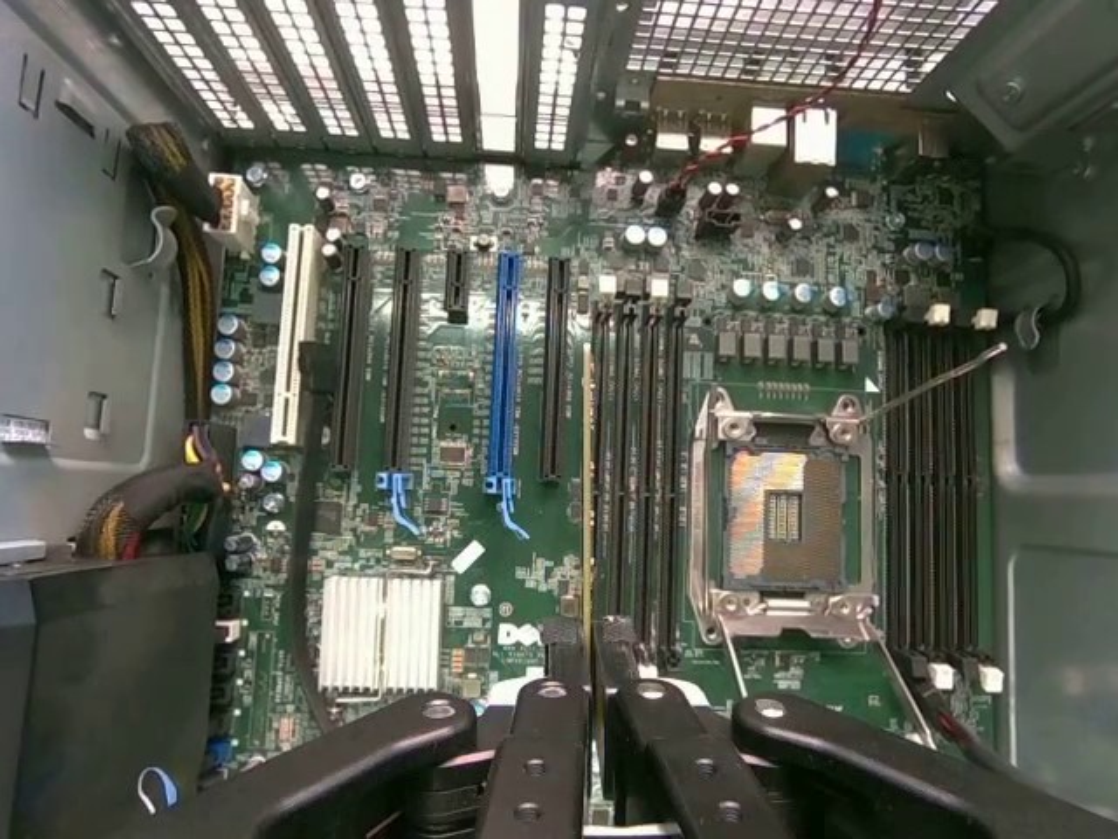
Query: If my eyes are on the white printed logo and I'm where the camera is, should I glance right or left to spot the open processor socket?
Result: Right
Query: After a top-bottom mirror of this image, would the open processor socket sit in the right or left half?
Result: Right
